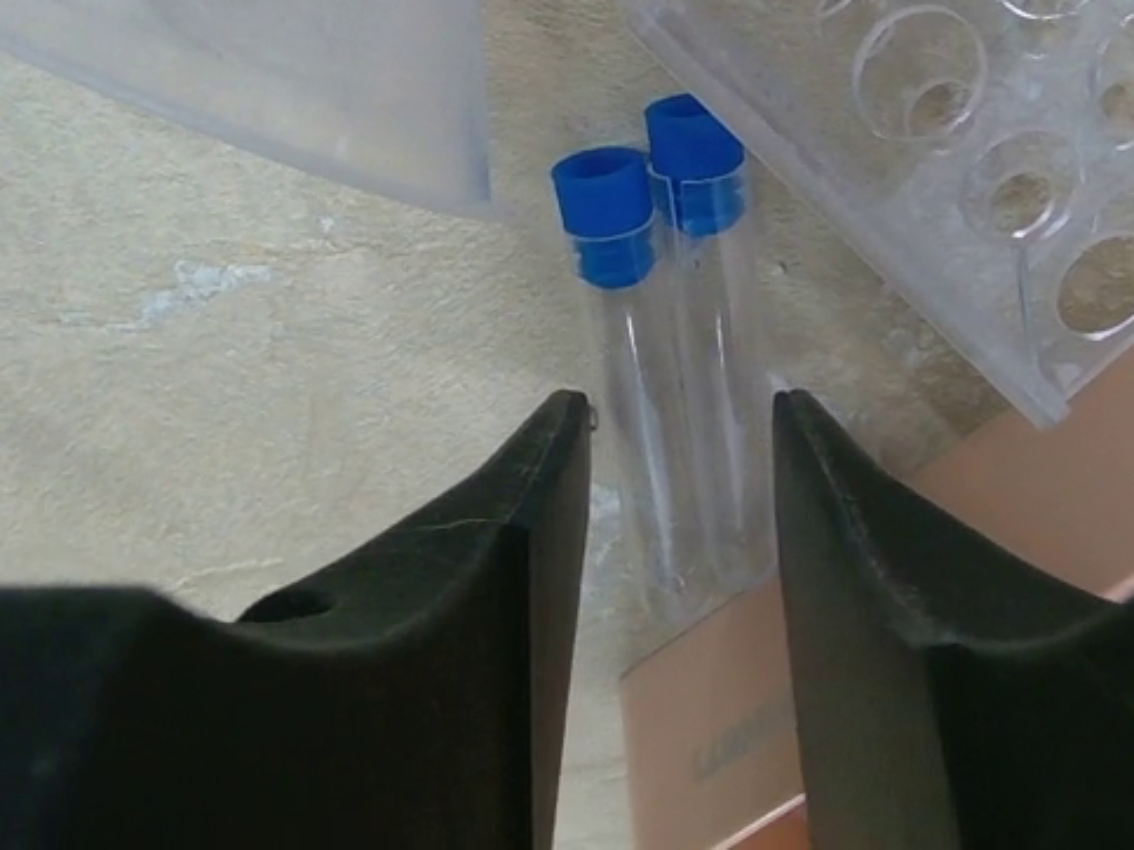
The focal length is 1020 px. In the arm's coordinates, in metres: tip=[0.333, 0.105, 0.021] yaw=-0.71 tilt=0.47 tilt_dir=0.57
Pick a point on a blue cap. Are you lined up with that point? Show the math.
Blue cap: at (599, 174)
Spot straight below the gripper: (669, 369)
Offset right in the image ~ -0.010 m
Offset up in the image ~ 0.033 m
Image right, in the arm's axes = (cos(yaw), sin(yaw)) = (cos(-0.71), sin(-0.71)) = (0.758, -0.652)
Image up, in the arm's axes = (-sin(yaw), cos(yaw)) = (0.652, 0.758)
Move = offset right * image right + offset up * image up = -0.010 * (0.758, -0.652) + 0.033 * (0.652, 0.758) = (0.014, 0.032) m
Goal = tip + move = (0.333, 0.105) + (0.014, 0.032) = (0.347, 0.137) m
Distance to move = sqrt(0.014**2 + 0.032**2) = 0.035 m
Lined up (within 0.02 m)? 0.035 >= 0.02, so no
